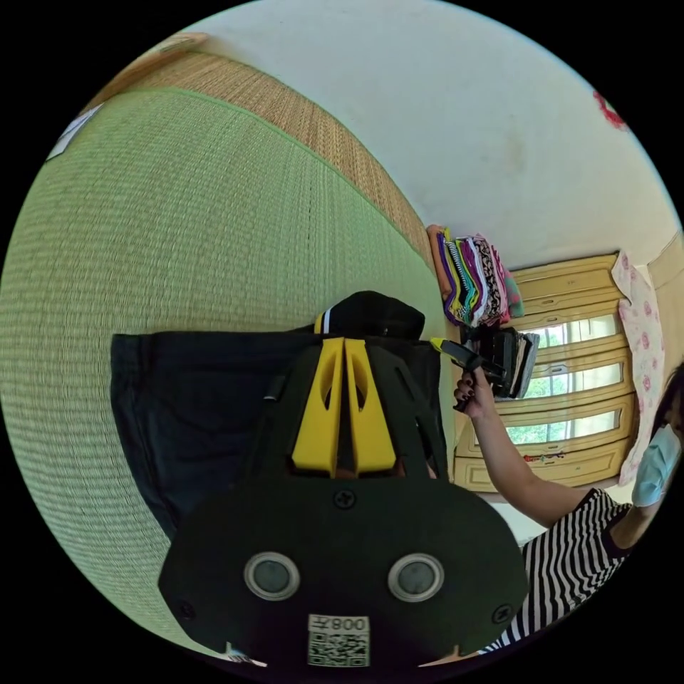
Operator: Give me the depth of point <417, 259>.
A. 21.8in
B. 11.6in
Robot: A.
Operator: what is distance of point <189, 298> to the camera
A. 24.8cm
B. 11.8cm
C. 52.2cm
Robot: B.
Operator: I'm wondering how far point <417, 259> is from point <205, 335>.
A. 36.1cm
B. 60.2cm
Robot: B.
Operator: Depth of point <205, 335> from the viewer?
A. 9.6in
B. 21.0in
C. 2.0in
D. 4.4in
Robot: D.
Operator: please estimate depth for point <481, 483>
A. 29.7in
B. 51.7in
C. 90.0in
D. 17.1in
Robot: B.
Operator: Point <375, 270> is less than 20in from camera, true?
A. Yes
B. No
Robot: A.
